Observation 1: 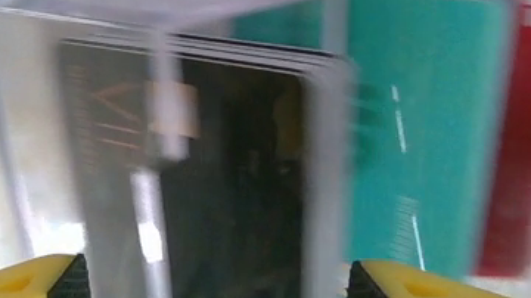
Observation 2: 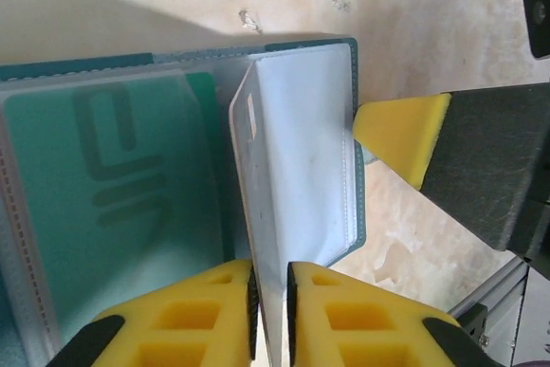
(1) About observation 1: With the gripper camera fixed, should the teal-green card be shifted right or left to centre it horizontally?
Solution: left
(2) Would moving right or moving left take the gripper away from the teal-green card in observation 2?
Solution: right
